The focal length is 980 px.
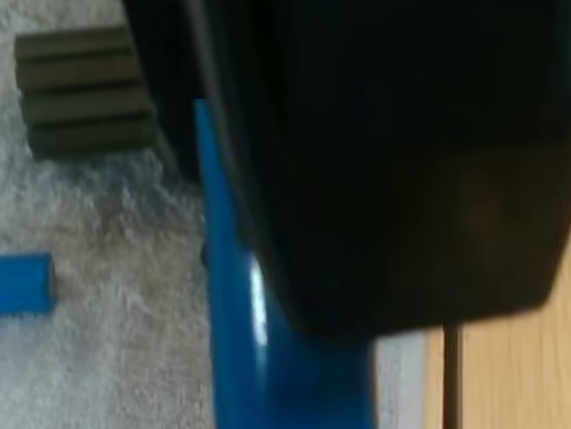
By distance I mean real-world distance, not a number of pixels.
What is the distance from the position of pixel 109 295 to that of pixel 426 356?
10.2 cm

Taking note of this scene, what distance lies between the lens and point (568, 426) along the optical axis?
30.0 centimetres

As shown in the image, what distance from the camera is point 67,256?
1.038 feet

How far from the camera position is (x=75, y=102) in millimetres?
307

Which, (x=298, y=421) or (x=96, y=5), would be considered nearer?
(x=298, y=421)

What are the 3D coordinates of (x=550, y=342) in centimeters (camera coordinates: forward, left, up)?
(31.2, -8.3, -4.0)

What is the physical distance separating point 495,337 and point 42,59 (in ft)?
0.545

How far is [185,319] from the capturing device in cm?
30.9

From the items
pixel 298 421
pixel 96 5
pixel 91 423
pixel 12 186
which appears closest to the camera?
pixel 298 421

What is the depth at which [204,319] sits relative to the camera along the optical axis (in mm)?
309

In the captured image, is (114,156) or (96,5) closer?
(114,156)

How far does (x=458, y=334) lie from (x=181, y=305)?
8.8 centimetres

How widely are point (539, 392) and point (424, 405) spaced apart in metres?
0.036

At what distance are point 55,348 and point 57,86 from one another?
0.266 feet

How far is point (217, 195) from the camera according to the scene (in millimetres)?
84

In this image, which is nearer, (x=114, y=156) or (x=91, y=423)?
(x=91, y=423)

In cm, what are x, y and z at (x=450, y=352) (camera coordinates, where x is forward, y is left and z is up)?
(31.0, -5.2, -4.3)

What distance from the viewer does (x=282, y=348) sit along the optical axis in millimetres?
83

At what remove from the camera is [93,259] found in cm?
31.6

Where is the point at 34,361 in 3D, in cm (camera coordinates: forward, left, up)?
(30.0, 7.7, -4.5)

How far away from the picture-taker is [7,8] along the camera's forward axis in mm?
357

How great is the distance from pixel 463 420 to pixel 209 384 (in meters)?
0.078

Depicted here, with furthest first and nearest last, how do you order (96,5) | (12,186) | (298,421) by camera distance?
(96,5) > (12,186) > (298,421)
